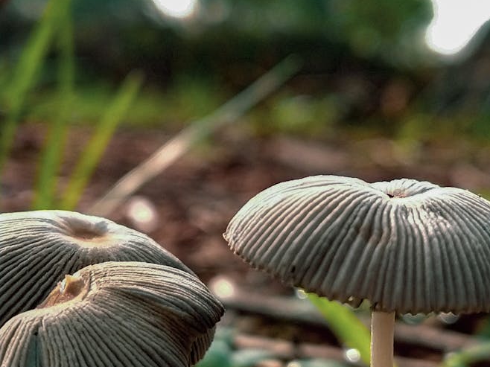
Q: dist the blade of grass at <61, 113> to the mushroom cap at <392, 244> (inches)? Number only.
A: 4
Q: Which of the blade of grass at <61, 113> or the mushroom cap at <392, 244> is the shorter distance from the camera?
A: mushroom cap
